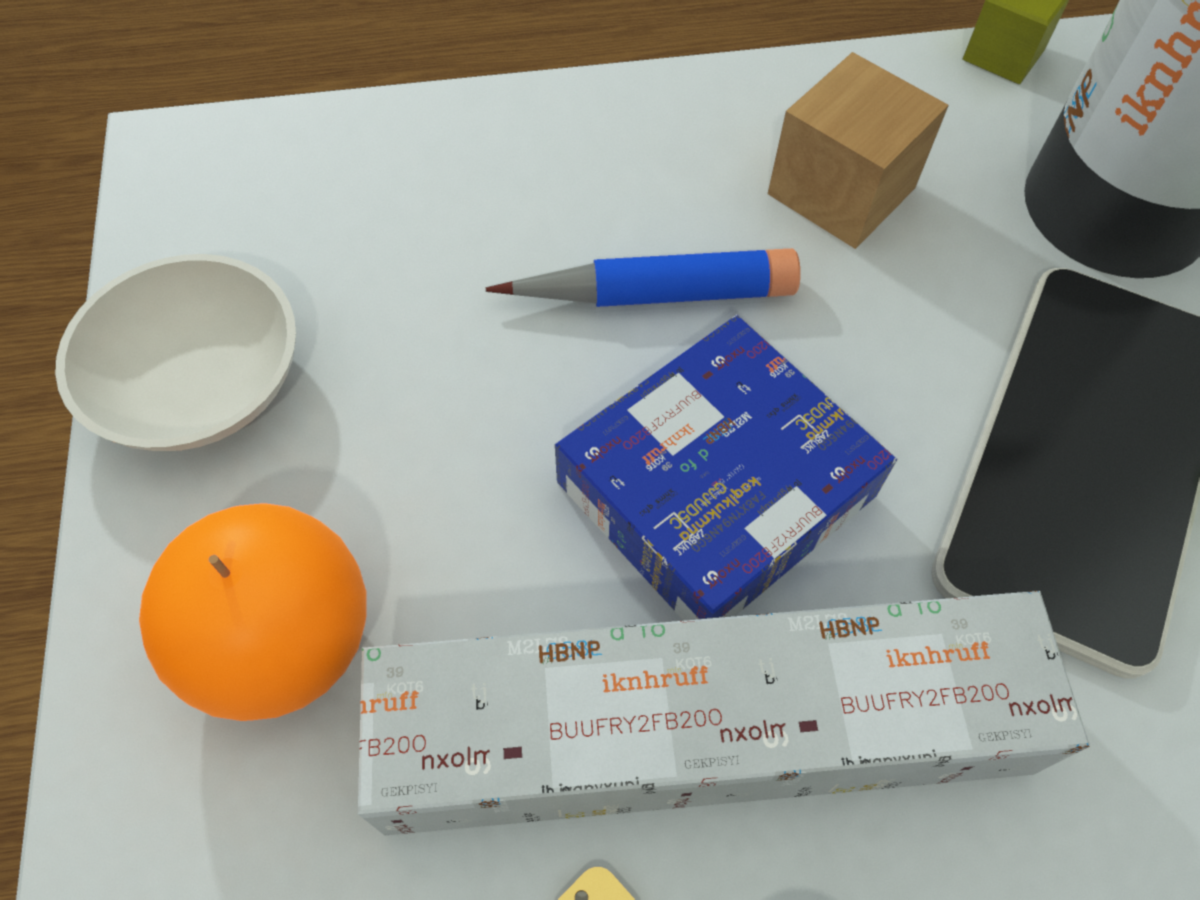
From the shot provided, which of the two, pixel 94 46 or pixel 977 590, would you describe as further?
pixel 94 46

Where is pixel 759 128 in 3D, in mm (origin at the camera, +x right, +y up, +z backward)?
(70, 141, -434)

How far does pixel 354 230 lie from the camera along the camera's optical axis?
0.404 m

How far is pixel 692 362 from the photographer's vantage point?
33.9cm

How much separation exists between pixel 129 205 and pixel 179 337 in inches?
3.07

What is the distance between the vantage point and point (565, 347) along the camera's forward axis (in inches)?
14.84

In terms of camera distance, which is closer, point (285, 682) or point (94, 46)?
point (285, 682)

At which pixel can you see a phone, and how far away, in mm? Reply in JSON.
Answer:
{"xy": [1086, 471], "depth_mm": 344}

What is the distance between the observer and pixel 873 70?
38.8 centimetres

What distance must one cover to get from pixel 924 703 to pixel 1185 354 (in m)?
0.192

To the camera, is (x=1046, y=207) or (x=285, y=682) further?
(x=1046, y=207)

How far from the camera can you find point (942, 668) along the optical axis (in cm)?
27.7

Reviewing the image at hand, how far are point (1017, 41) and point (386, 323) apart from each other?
0.299 meters

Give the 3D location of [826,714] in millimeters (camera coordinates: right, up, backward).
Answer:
(62, -72, -270)

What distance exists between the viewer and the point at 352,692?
0.313 meters

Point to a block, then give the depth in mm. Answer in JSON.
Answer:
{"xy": [854, 148], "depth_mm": 367}

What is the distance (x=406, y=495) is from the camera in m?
0.346

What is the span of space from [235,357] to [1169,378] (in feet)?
1.128

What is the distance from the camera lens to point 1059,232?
39.8 centimetres
